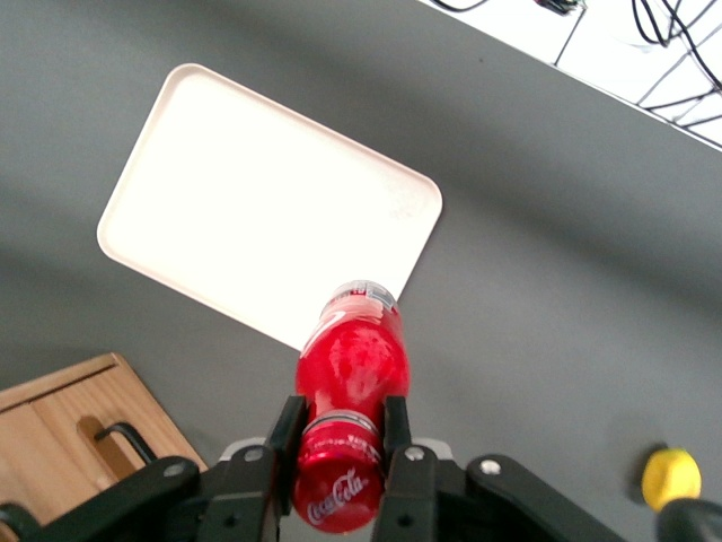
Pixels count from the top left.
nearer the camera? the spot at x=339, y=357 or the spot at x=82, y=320 the spot at x=339, y=357
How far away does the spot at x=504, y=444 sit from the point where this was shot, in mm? approx. 574 mm
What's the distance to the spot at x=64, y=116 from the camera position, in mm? approx. 541 mm
